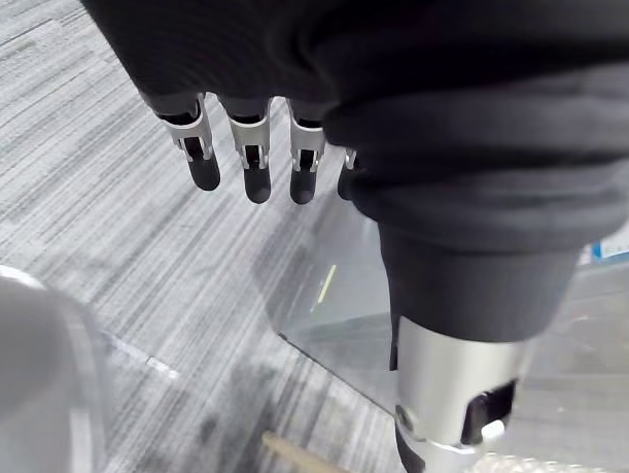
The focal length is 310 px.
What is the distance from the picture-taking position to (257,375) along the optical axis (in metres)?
0.593

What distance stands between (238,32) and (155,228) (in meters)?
0.606

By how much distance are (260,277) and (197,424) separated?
28.0 centimetres

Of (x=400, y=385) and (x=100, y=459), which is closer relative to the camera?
(x=400, y=385)

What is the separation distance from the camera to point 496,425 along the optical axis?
0.064m

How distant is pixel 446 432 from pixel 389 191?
0.053 m

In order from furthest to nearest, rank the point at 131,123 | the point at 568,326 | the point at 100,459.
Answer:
the point at 131,123
the point at 100,459
the point at 568,326

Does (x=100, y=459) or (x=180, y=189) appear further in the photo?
(x=180, y=189)

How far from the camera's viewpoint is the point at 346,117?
63 mm

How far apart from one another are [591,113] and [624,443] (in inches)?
23.42

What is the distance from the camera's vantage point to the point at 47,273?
0.498 meters

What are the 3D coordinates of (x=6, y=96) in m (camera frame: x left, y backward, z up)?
(0.541, -0.549, 0.246)

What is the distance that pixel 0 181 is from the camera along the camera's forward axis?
1.672ft

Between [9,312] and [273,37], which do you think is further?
[9,312]

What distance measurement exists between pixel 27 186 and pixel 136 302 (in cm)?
26.3

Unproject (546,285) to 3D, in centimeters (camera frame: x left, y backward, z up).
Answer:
(-3.9, -5.2, -0.8)

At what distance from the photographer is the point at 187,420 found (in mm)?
518

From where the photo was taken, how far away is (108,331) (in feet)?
1.666

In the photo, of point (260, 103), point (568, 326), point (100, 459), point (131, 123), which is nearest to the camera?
point (260, 103)

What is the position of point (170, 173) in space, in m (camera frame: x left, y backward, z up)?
(0.296, -0.644, 0.128)

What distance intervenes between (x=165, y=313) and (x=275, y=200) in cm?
33.5

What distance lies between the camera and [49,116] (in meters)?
0.573

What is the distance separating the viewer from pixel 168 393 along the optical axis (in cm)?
51.8
